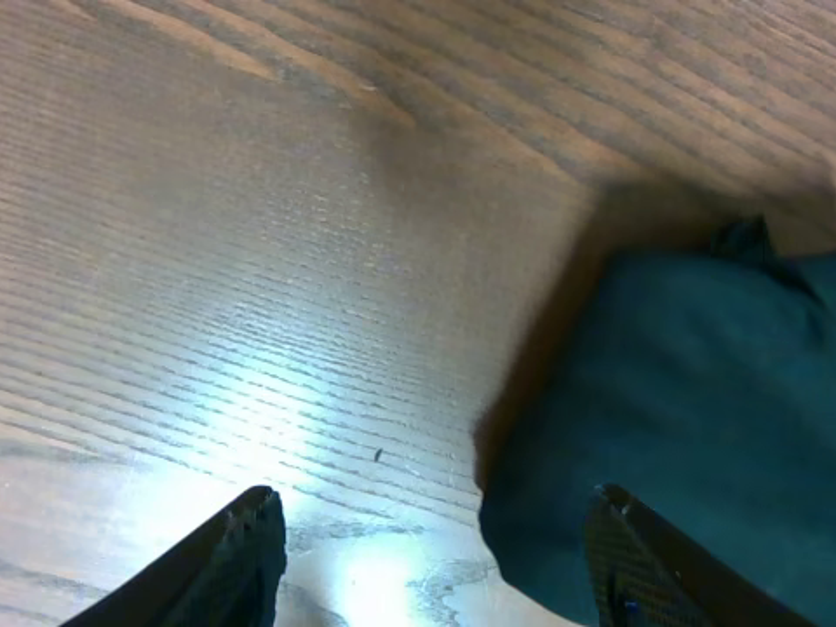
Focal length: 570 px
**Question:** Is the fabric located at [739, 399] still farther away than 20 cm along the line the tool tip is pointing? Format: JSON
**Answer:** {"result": false}

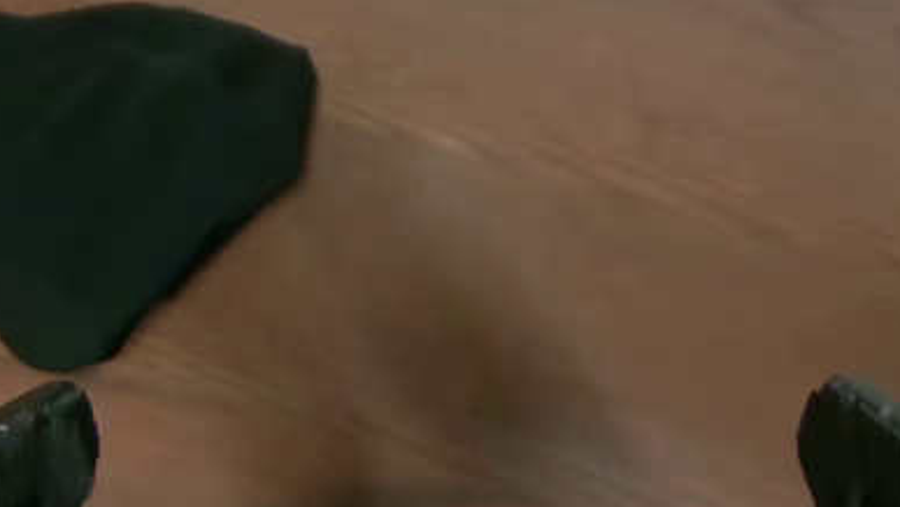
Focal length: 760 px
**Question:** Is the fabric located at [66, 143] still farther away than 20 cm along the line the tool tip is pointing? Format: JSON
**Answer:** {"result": true}

